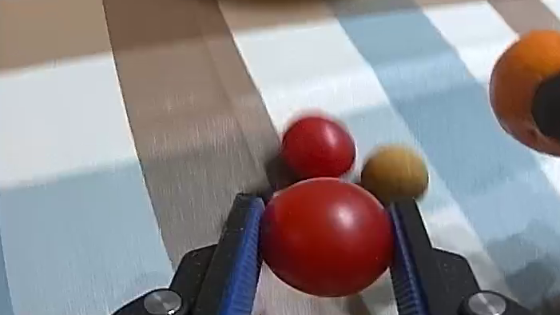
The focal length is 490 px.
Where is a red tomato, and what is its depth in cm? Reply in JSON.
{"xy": [323, 233], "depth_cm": 10.6}
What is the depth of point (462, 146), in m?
0.249
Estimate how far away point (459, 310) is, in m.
0.078
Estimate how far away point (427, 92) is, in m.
0.270
